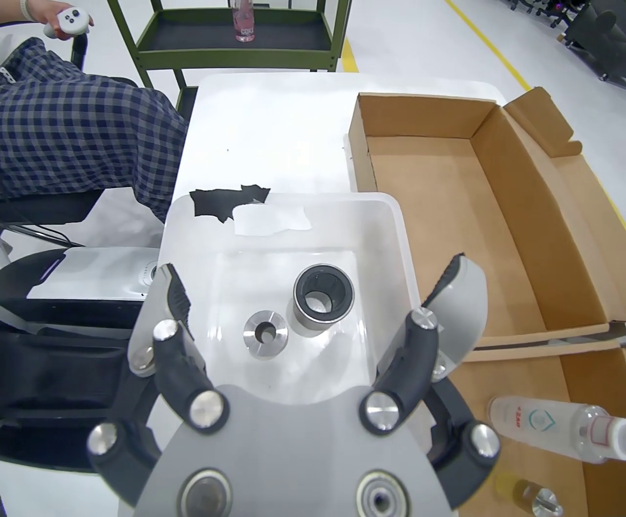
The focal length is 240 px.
Is the separation between the smaller silver flanged disc at (265, 334) and the camera under 100 mm? Answer yes or no.
Answer: No.
How far back from the lens is the surface at (480, 83)? A rough figure will do. Answer in a sentence.
Answer: The surface at (480, 83) appears at a camera distance of 446 mm.
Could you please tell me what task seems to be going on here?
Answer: Picking metal parts from a bin
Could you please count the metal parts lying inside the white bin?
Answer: There are two metal parts inside the white bin.
The surface at (72, 105) farther than the surface at (311, 490) by? A rough figure will do. Answer in a sentence.
Answer: Compared with the surface at (311, 490), the surface at (72, 105) is farther from the lens by 284 mm.
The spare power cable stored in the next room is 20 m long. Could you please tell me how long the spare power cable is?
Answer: The spare power cable is 20 m long.
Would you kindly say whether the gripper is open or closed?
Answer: Open
